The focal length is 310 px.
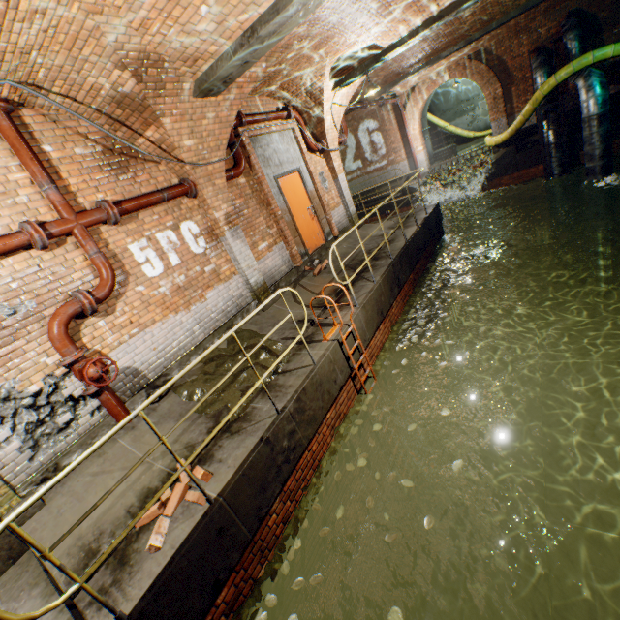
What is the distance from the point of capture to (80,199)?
4.52 m

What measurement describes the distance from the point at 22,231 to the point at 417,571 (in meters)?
8.37

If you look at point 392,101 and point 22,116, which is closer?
point 22,116

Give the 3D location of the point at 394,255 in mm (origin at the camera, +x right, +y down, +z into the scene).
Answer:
(2163, -1397, 7910)

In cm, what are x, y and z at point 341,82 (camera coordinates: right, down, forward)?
(83, -602, 821)

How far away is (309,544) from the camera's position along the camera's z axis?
427 cm

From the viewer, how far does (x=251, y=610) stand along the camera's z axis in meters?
3.44

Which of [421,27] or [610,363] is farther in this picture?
[610,363]

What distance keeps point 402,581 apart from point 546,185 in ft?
46.7

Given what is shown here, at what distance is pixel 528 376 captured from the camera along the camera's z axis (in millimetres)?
9281

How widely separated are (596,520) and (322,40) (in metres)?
10.8

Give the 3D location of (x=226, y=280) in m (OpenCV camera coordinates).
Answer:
(-1.73, -0.61, 6.39)

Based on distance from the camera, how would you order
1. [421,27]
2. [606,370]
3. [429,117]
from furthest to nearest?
1. [429,117]
2. [606,370]
3. [421,27]

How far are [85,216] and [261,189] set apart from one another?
3945mm

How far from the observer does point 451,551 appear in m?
6.04

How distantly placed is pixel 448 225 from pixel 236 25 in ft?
48.3

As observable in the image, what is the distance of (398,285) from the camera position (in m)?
7.54

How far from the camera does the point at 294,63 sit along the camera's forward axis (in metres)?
6.75

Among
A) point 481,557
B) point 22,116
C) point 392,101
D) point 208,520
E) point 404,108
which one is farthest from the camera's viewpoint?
point 404,108

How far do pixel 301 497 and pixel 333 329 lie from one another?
2631mm

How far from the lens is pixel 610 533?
18.6 ft

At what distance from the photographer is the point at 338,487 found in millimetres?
4922

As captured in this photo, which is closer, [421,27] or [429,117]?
[421,27]
